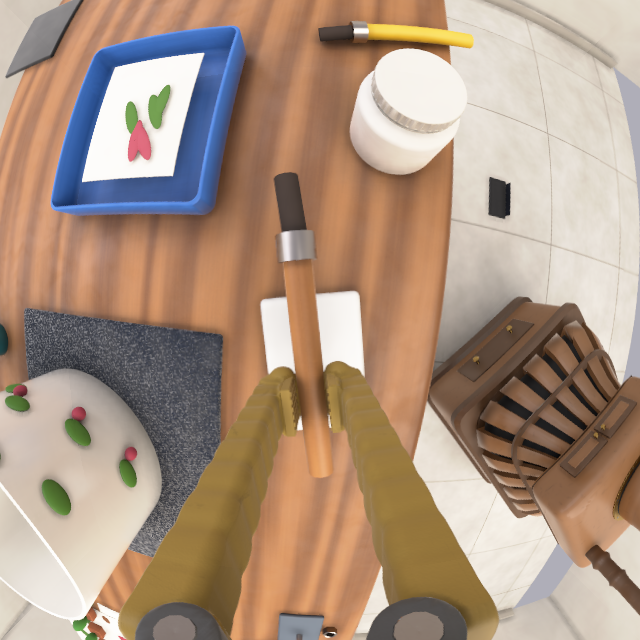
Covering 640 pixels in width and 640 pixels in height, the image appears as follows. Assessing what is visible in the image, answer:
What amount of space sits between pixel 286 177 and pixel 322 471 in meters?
0.211

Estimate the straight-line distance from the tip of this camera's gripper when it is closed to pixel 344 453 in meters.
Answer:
0.126

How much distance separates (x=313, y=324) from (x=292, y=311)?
0.016 meters

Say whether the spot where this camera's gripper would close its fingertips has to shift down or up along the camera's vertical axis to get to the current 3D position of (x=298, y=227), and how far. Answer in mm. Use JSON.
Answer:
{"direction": "up", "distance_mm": 113}

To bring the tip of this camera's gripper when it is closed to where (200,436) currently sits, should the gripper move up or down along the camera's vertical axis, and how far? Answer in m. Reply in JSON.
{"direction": "down", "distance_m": 0.067}

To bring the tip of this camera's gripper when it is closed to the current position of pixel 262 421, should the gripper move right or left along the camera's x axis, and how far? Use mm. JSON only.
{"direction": "left", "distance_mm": 23}

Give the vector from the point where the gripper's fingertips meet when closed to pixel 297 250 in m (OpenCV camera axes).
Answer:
(-0.009, -0.097, -0.028)

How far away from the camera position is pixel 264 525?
1.066 feet

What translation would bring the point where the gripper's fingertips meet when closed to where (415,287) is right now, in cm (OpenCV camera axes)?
(9.6, -8.3, 6.7)

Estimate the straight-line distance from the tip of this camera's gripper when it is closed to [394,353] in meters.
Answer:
0.109

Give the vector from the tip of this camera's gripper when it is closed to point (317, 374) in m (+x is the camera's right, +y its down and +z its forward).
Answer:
(0.004, -0.016, -0.012)

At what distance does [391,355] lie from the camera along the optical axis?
0.302 m

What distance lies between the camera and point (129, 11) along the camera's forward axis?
0.786 feet

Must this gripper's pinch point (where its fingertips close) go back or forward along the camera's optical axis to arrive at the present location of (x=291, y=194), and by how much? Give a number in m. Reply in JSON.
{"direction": "back", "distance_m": 0.026}

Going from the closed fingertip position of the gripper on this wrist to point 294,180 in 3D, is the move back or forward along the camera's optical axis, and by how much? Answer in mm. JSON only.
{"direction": "back", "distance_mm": 25}

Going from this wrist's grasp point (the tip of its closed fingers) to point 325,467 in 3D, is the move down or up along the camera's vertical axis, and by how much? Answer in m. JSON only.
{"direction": "down", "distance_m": 0.057}

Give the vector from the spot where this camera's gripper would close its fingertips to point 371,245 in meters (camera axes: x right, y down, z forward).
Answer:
(0.053, -0.121, 0.062)

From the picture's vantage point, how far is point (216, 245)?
0.939 ft

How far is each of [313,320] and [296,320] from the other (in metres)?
0.011

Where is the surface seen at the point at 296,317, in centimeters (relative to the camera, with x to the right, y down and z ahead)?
(-1.5, -0.2, 20.9)
